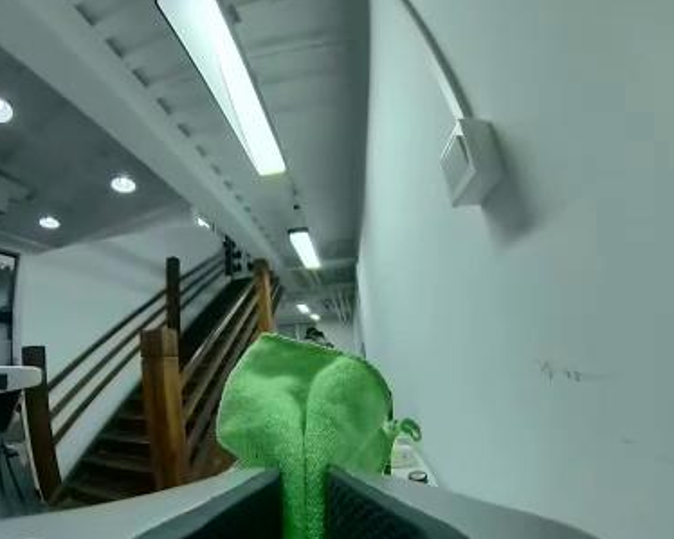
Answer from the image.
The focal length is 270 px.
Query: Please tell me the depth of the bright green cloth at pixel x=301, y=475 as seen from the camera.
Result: 0.087 m
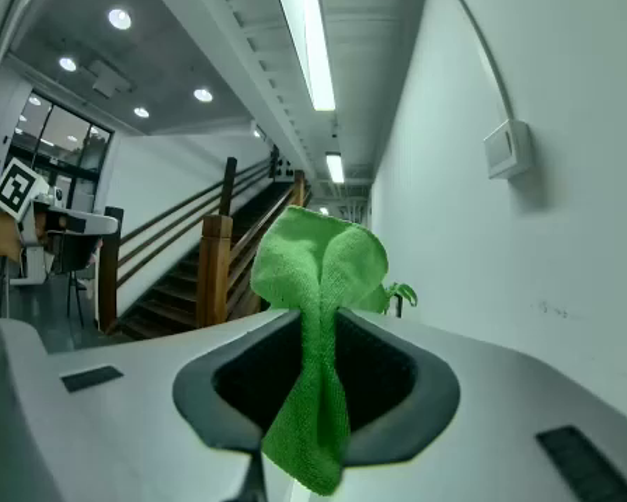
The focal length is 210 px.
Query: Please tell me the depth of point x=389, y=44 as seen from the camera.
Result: 1.012 m
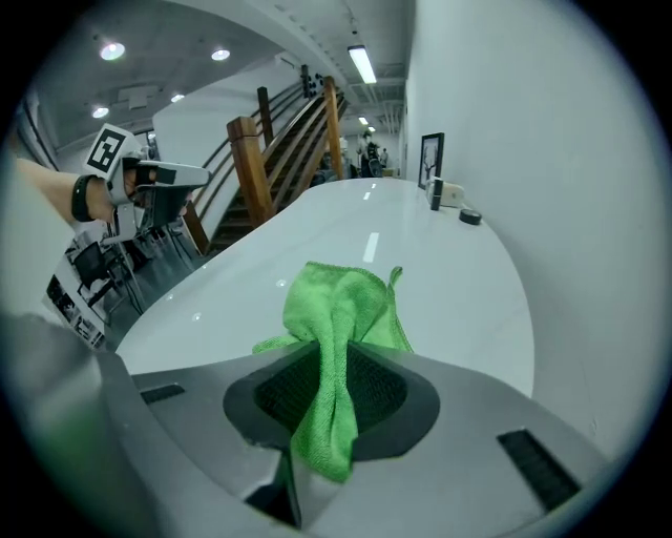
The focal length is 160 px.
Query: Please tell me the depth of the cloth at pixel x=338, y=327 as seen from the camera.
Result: 0.114 m
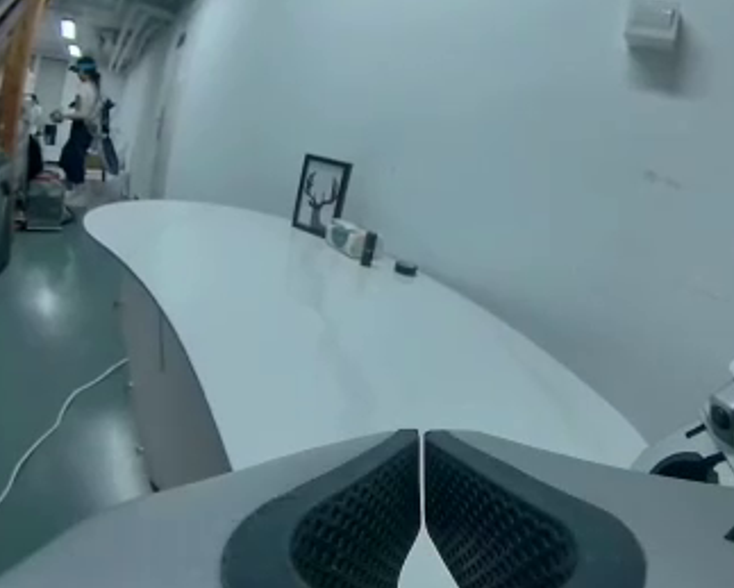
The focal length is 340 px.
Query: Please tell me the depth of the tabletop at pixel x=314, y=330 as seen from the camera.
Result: 0.432 m
